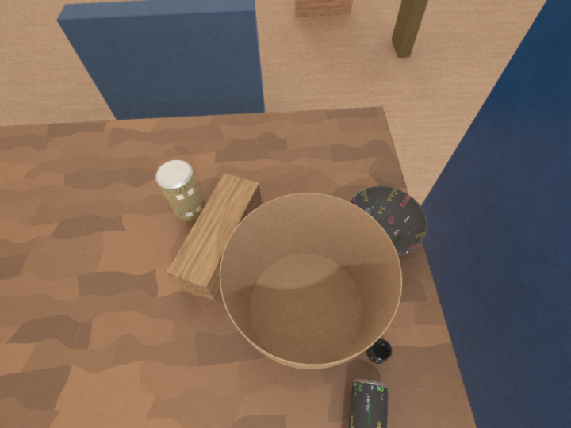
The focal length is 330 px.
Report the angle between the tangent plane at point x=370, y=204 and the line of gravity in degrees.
37 deg
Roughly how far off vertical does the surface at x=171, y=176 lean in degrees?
90 deg
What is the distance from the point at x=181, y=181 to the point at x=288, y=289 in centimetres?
27.2 centimetres
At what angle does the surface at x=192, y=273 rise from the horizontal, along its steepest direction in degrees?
0 deg
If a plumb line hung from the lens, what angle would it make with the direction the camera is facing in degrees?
31 deg
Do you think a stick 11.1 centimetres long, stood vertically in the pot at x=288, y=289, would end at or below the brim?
Yes
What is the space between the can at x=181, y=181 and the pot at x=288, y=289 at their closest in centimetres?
16.3 centimetres
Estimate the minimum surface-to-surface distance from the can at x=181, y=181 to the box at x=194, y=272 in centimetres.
3.3 centimetres
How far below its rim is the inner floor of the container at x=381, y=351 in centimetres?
3.4 centimetres
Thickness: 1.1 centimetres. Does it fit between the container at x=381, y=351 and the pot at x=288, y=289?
Yes
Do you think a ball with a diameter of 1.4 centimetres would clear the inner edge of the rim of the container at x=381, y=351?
Yes
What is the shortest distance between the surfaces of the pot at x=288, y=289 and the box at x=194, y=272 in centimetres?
4.0 centimetres
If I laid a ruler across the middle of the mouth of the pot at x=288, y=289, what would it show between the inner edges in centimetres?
23.6 centimetres
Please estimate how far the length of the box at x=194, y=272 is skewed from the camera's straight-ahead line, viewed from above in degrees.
22 deg
